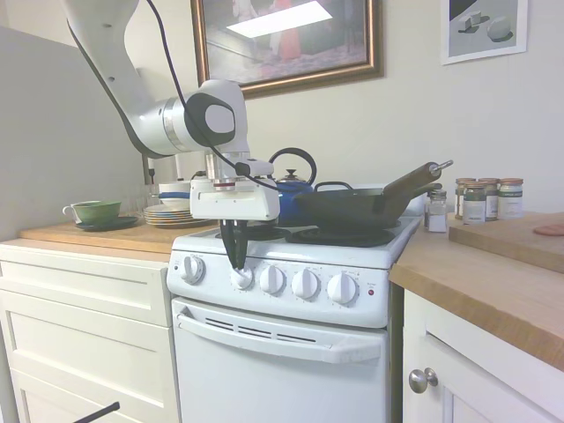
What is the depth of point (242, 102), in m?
0.644
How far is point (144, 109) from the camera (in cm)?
58.2
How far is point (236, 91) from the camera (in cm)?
63.3
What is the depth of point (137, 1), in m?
0.462
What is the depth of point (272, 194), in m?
0.624
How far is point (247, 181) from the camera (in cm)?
61.8
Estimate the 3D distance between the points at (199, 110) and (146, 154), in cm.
14.7
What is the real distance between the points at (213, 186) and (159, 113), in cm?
16.7
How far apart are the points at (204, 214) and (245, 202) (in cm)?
10.7
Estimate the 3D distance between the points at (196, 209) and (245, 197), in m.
0.129
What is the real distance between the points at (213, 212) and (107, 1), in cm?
37.4
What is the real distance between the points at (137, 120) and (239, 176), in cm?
19.1
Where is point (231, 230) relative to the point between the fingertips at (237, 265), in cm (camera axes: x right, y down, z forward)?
-1.0, -7.1, -1.3
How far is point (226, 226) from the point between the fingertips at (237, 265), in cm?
8.1
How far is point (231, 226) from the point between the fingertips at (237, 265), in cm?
8.3
